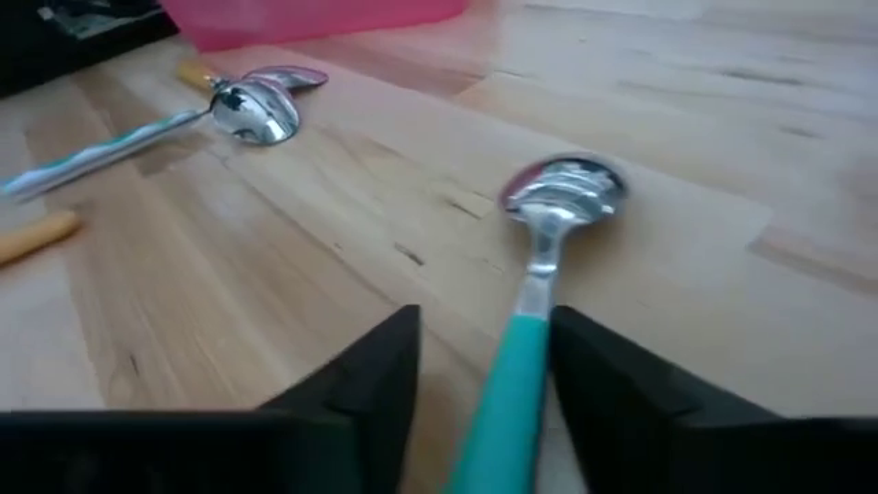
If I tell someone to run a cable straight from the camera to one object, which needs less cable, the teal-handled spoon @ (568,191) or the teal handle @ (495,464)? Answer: the teal handle
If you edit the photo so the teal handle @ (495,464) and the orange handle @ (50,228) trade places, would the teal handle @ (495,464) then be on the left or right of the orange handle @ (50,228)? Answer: left
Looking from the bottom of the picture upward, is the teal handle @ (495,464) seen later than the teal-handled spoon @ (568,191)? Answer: no
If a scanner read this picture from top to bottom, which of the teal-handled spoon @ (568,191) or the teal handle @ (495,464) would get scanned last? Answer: the teal handle
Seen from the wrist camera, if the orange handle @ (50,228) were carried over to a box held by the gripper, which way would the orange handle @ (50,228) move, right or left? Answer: right
